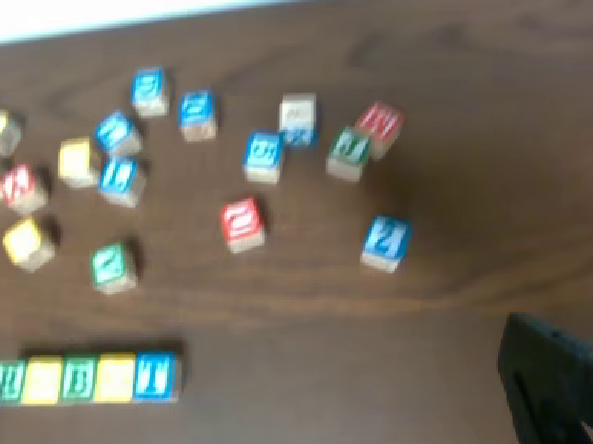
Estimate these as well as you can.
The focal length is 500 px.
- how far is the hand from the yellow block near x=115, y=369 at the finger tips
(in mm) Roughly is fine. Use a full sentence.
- Measured at the fingertips, my distance to the yellow block near x=115, y=369 is 321 millimetres.
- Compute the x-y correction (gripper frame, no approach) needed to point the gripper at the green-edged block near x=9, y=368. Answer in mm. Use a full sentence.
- The in-plane displacement from the gripper axis to the green-edged block near x=9, y=368 amounts to 181 millimetres to the left and 226 millimetres down.
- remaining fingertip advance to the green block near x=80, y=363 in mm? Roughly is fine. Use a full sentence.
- Only counting the approach direction, the green block near x=80, y=363 is forward of the fingertip plane by 228 millimetres.
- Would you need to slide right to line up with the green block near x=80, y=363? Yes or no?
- No
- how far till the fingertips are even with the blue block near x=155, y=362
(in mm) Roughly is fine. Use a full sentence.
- Measured along the approach axis, the fingertips are short of the blue block near x=155, y=362 by 221 millimetres.
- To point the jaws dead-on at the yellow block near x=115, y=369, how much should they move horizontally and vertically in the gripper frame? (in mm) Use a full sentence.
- In the tool frame, pointing the fingers straight at the yellow block near x=115, y=369 calls for a shift of 91 millimetres to the left and 214 millimetres down.
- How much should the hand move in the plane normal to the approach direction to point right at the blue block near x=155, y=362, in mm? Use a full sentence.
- The sideways and vertical offset from the gripper's axis to the blue block near x=155, y=362 is 60 millimetres to the left and 207 millimetres down.
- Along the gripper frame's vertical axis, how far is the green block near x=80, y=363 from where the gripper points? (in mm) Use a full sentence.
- For the arm to point straight at the green block near x=80, y=363, its up/down shift in the tool frame is 215 millimetres down.
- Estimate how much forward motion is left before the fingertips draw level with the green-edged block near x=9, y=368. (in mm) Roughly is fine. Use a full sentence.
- Depth-wise, along the approach, the green-edged block near x=9, y=368 lies in front of the fingers by 232 millimetres.
